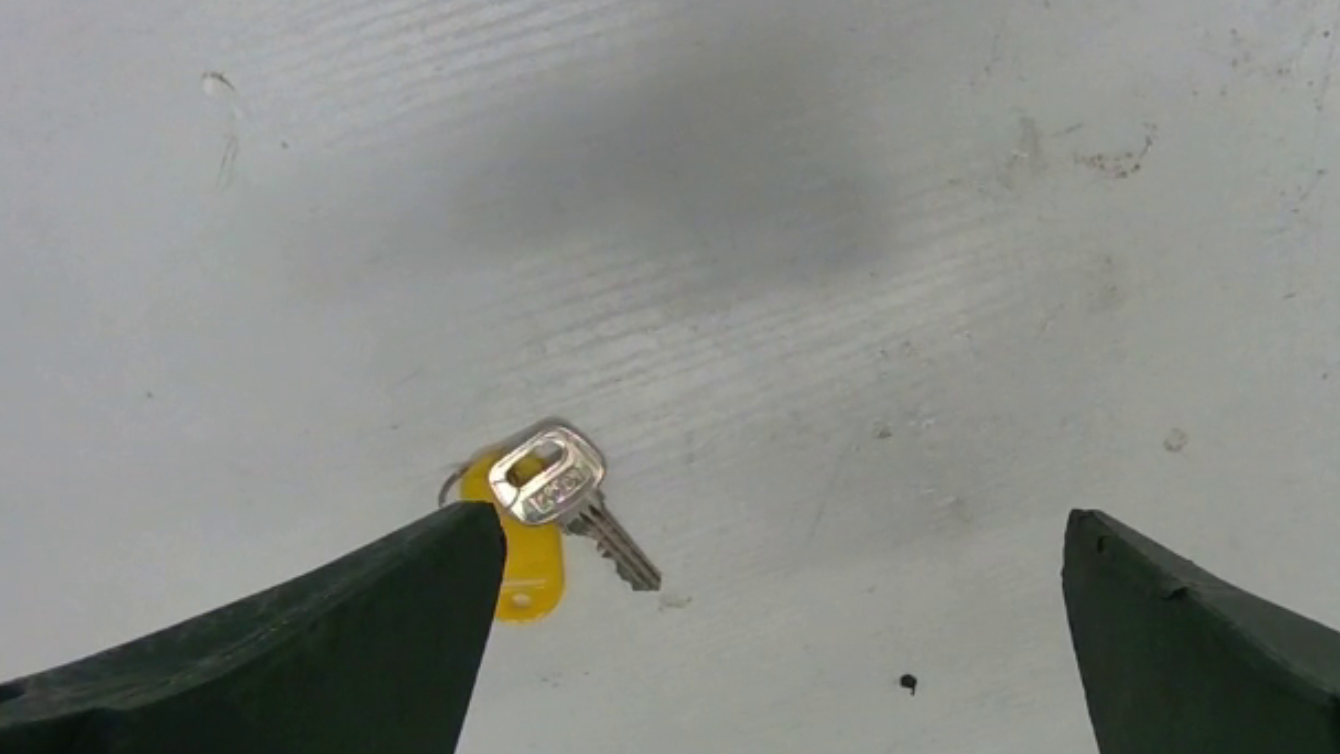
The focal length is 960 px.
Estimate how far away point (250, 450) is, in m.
0.22
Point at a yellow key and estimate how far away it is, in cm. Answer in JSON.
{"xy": [534, 550], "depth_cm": 23.8}
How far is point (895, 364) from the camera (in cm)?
22.7
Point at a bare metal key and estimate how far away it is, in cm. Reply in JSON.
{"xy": [554, 494], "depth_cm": 23.1}
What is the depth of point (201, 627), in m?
0.09
